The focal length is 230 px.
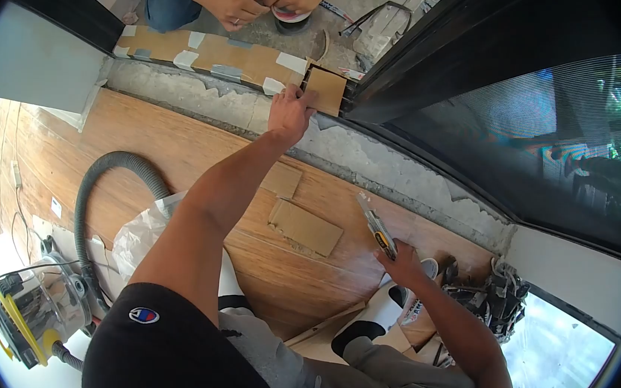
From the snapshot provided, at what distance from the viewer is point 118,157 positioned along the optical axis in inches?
16.12

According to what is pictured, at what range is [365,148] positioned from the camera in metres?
0.560

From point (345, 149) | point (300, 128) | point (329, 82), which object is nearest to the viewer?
point (300, 128)

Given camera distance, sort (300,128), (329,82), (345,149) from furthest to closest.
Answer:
(345,149) → (329,82) → (300,128)

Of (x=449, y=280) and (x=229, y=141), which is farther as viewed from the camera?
(x=449, y=280)

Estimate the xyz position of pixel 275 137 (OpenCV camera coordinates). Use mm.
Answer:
(-62, -101, 397)

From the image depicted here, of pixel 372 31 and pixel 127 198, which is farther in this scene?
pixel 372 31

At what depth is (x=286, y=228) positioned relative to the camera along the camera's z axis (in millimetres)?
510

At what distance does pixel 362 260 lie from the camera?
554 mm

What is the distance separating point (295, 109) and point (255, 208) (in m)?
0.232

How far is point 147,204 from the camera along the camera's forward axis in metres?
0.487

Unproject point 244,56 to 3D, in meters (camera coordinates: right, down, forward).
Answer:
(-0.151, -0.323, 0.451)

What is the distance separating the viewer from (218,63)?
17.58 inches

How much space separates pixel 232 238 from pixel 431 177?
1.807ft

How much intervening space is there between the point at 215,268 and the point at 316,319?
45.5cm

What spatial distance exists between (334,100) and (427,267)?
0.486 meters

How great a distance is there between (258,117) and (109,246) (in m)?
0.570

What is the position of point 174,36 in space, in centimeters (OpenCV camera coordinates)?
(-35.1, -41.5, 41.3)

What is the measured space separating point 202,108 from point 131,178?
0.269 m

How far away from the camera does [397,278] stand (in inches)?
16.20

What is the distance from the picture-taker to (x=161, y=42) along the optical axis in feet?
1.345

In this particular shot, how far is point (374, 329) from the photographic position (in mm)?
523
